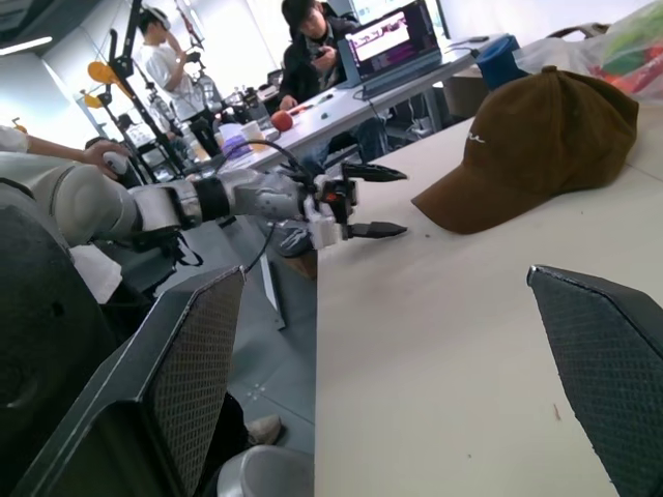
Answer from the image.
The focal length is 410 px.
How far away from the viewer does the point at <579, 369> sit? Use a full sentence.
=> From where the picture was taken, the point at <579, 369> is about 0.083 m away.
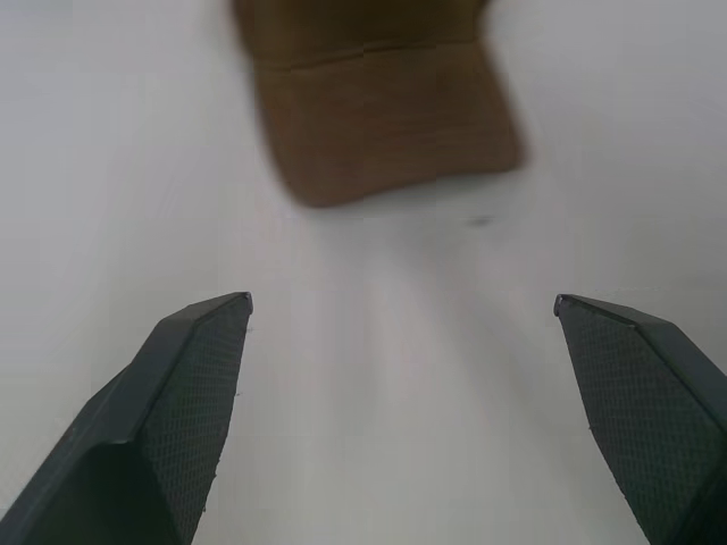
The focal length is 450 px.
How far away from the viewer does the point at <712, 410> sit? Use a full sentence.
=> From where the picture was taken, the point at <712, 410> is about 0.059 m away.
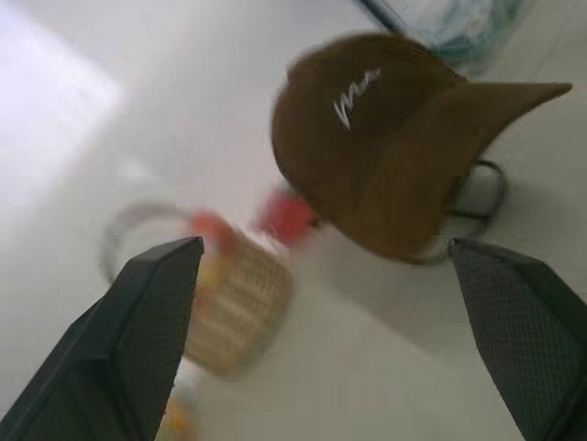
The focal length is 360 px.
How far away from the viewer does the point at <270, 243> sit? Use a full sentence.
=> From where the picture was taken, the point at <270, 243> is about 0.557 m away.
